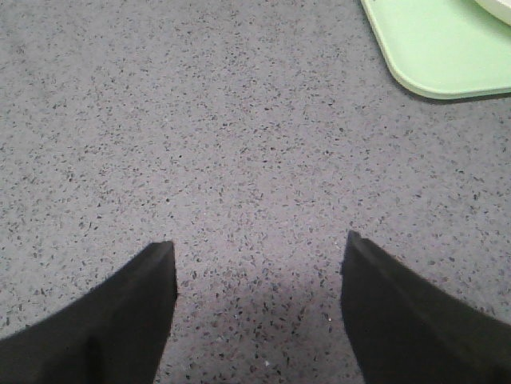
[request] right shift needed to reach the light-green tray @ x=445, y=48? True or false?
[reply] True
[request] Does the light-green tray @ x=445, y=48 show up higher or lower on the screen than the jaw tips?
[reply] Higher
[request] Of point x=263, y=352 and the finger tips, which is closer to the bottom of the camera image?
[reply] Point x=263, y=352
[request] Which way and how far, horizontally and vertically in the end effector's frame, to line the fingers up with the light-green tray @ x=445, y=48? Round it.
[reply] 15 cm right / 6 cm up
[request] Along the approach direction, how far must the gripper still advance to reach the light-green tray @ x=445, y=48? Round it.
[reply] 22 cm
